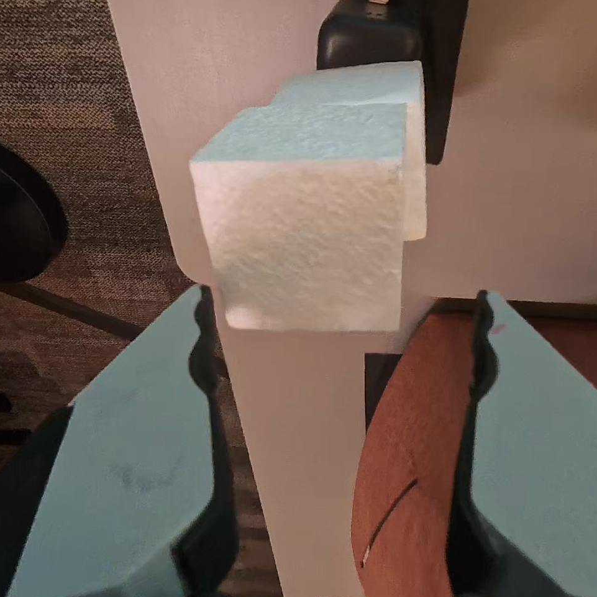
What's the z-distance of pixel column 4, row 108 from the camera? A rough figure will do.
approximately 121 cm
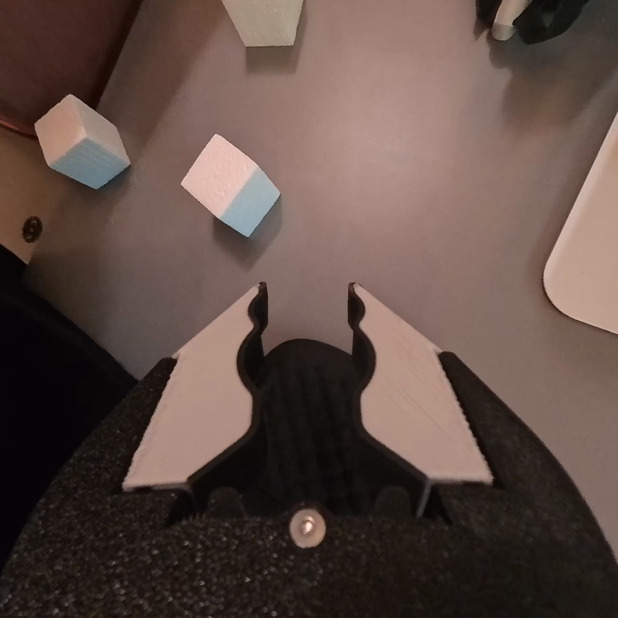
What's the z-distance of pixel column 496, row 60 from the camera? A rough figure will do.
approximately 25 cm
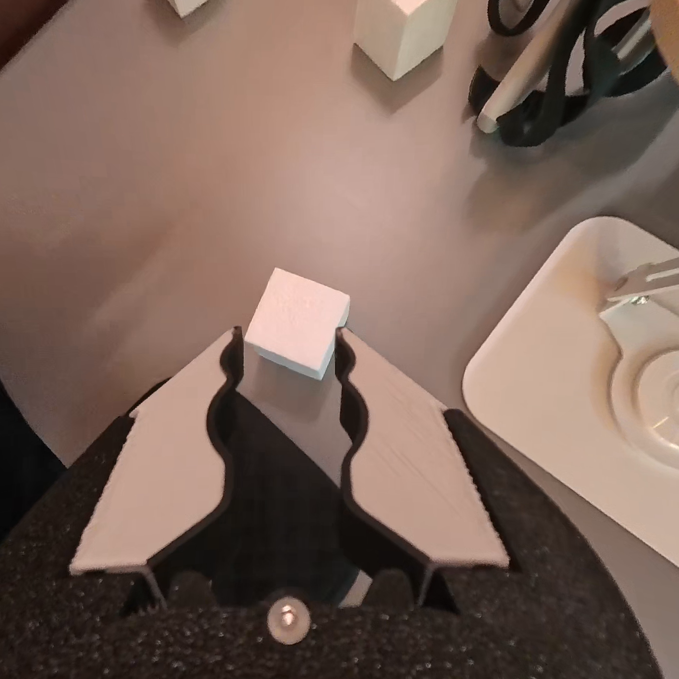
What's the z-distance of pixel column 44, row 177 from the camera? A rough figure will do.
approximately 30 cm
